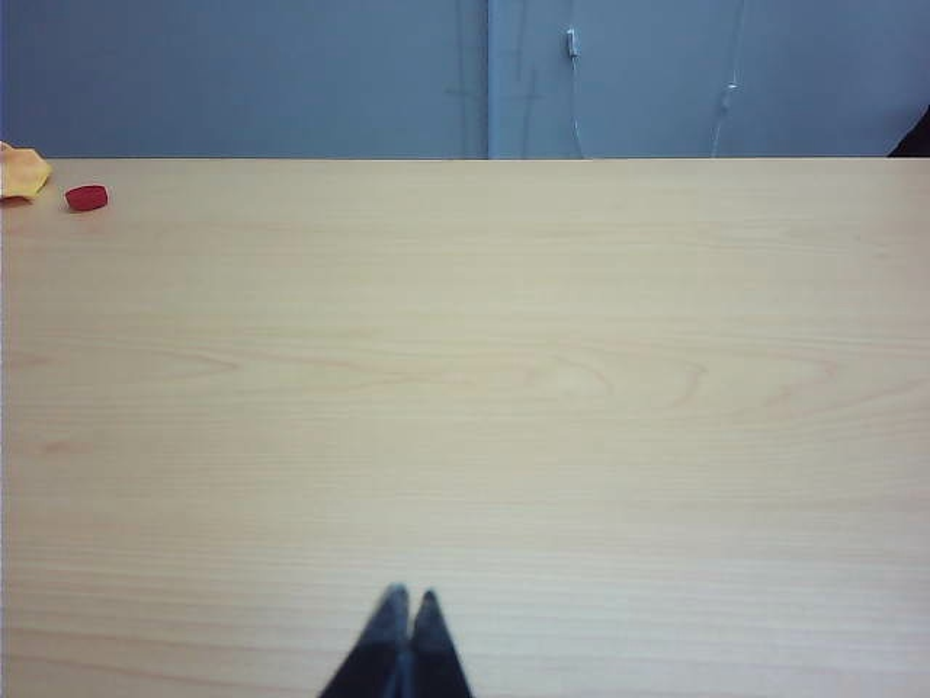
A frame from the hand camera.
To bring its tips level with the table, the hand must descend 132mm.
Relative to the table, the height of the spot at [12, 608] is 0mm.
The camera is 216mm above the table.
